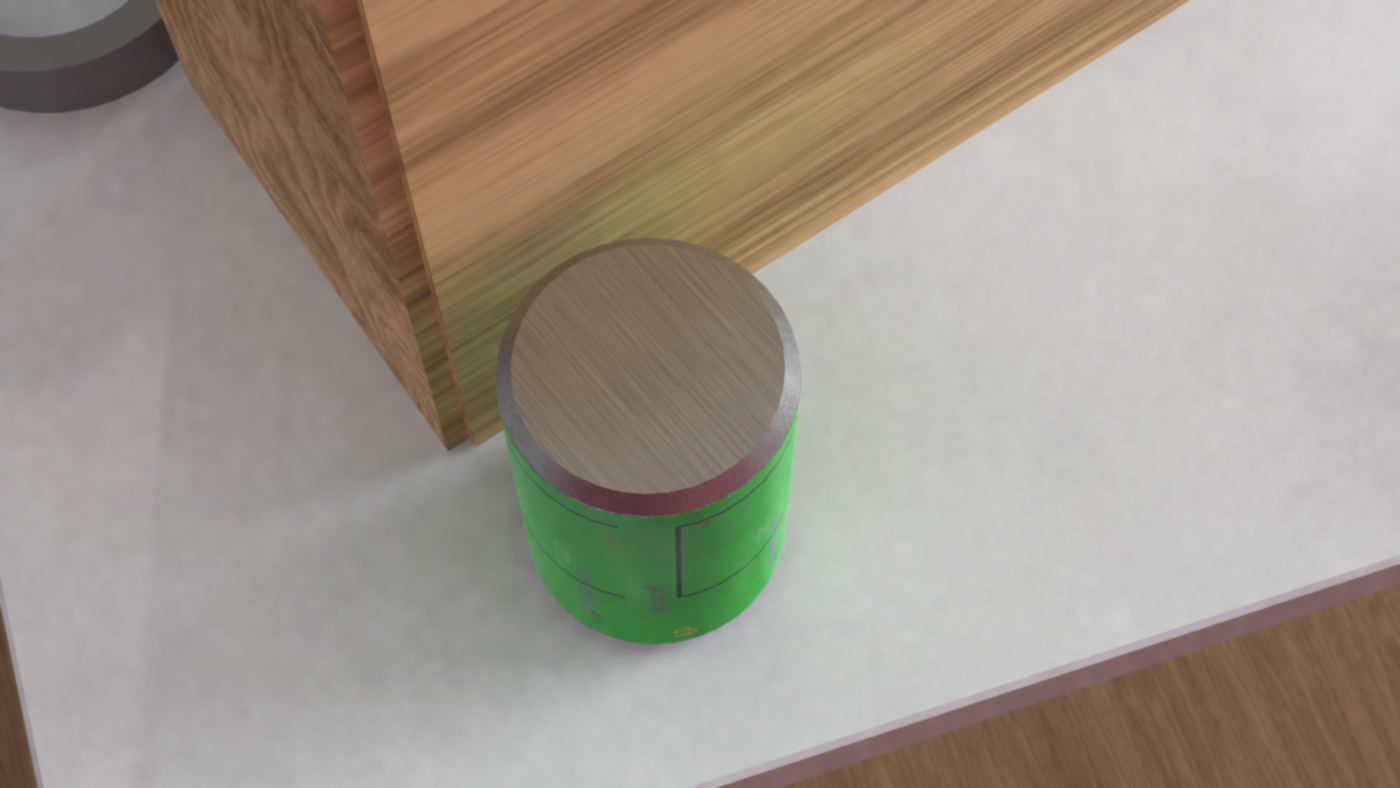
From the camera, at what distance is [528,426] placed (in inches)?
19.51

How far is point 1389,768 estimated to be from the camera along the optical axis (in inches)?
53.73

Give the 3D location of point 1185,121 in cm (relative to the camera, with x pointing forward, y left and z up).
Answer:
(65.8, -15.3, 8.6)

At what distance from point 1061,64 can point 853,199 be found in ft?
0.27

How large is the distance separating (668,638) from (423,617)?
71mm

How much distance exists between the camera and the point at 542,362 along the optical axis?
50.2 cm

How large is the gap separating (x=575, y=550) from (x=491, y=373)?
7.2 cm

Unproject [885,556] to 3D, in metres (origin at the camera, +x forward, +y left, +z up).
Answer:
(0.599, -0.053, -0.047)

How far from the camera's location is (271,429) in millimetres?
614

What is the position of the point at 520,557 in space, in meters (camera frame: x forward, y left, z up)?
(0.599, 0.051, -0.047)

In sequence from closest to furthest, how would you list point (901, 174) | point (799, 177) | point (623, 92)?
point (623, 92) → point (799, 177) → point (901, 174)

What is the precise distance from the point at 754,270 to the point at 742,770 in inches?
6.04

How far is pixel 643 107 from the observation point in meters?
0.51

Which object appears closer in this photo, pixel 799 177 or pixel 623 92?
pixel 623 92

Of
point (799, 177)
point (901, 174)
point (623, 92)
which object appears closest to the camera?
point (623, 92)

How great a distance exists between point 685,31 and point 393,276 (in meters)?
0.10

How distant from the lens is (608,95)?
0.49 meters

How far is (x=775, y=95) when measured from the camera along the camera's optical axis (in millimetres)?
547

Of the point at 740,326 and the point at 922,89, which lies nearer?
the point at 740,326

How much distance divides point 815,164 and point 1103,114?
114 mm

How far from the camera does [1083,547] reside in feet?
1.97

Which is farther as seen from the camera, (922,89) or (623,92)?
(922,89)

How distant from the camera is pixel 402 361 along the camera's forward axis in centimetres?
58.9
